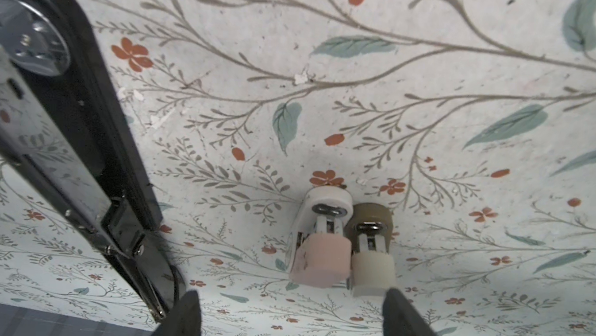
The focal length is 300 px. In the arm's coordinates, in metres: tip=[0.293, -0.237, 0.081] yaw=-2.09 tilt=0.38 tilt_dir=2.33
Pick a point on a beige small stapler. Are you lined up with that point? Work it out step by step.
Beige small stapler: pixel (371, 261)
Where the gripper would land: (304, 138)
Offset right in the image ≈ 0.038 m
Offset up in the image ≈ -0.046 m
Image right, in the arm's axes = (cos(yaw), sin(yaw)) = (cos(-2.09), sin(-2.09)) = (-0.496, -0.868)
Image up, in the arm's axes = (-sin(yaw), cos(yaw)) = (0.868, -0.496)
Move = offset right × image right + offset up × image up = 0.038 × (-0.496, -0.868) + (-0.046) × (0.868, -0.496) = (-0.059, -0.010) m
Target = tip + move = (0.293, -0.237) + (-0.059, -0.010) = (0.234, -0.247) m
Distance to move = √((-0.059)² + (-0.010)²) = 0.060 m
Lined up (within 0.02 m)? 0.060 ≥ 0.02, so no
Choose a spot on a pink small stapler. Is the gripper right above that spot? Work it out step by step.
Pink small stapler: pixel (320, 257)
Where the gripper would land: (304, 138)
Offset right in the image ≈ 0.011 m
Offset up in the image ≈ -0.036 m
Image right, in the arm's axes = (cos(yaw), sin(yaw)) = (cos(-2.09), sin(-2.09)) = (-0.496, -0.868)
Image up, in the arm's axes = (-sin(yaw), cos(yaw)) = (0.868, -0.496)
Move = offset right × image right + offset up × image up = 0.011 × (-0.496, -0.868) + (-0.036) × (0.868, -0.496) = (-0.037, 0.008) m
Target = tip + move = (0.293, -0.237) + (-0.037, 0.008) = (0.256, -0.229) m
Distance to move = √((-0.037)² + 0.008²) = 0.038 m
Lined up (within 0.02 m)? 0.038 ≥ 0.02, so no
